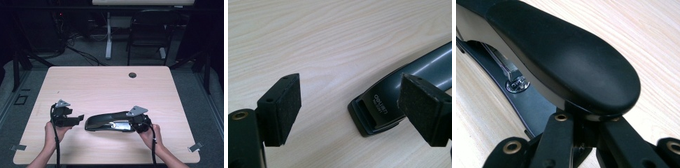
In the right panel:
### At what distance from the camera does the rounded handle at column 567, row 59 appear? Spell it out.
Eight centimetres.

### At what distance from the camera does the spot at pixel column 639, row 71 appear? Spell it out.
Twenty-four centimetres.

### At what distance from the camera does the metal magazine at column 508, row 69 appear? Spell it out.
Fifteen centimetres.

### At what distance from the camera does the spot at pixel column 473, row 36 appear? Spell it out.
Thirteen centimetres.

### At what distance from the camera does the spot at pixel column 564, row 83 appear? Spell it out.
Seven centimetres.

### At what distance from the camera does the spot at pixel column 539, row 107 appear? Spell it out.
Sixteen centimetres.

